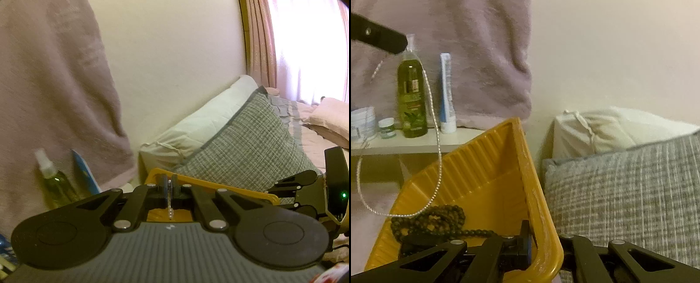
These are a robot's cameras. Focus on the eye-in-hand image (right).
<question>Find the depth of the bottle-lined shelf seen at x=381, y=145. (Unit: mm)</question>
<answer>That's 344 mm.</answer>
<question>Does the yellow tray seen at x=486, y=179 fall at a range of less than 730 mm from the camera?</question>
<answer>yes</answer>
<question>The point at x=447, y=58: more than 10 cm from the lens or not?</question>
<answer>yes</answer>
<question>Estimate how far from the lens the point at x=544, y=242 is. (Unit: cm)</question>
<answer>I'd say 10 cm.</answer>
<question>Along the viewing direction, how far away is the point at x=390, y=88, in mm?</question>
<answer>Close to 373 mm.</answer>
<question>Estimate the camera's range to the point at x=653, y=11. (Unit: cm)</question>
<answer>The depth is 38 cm.</answer>
